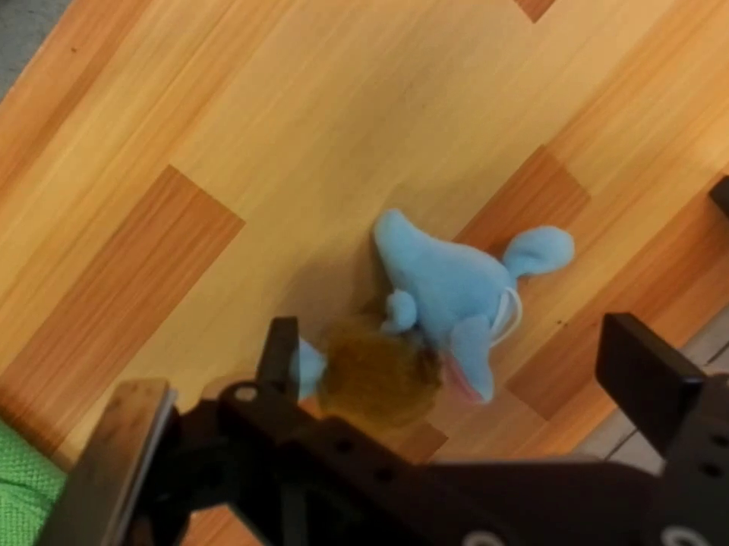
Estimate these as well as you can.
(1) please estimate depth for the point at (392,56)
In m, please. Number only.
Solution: 0.17
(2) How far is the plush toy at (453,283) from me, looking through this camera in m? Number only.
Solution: 0.18
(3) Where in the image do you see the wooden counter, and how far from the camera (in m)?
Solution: (332,99), 0.17 m
